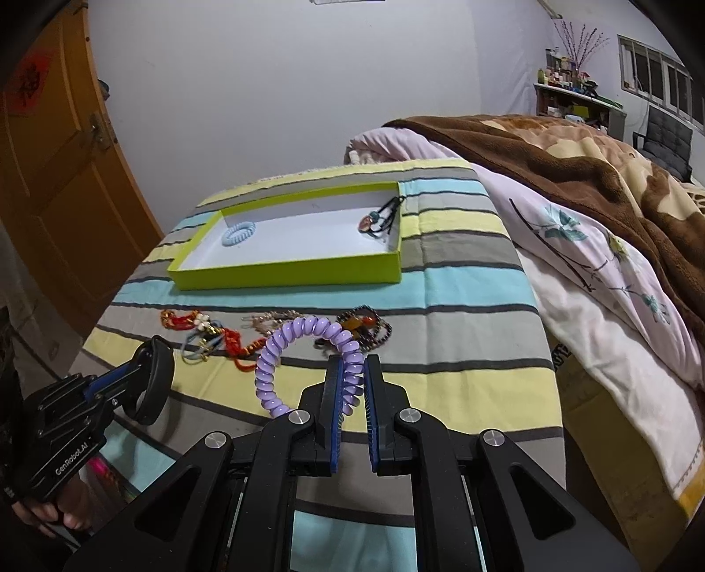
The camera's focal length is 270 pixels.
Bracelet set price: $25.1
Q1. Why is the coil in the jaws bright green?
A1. It's not green; it's purple.

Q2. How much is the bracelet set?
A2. $25.1

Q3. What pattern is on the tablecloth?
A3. It has wide yellow, grey and blue stripes separated by dark lines.

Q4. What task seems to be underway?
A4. Sorting hair ties and bracelets

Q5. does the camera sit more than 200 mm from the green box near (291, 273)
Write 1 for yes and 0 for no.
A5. 1

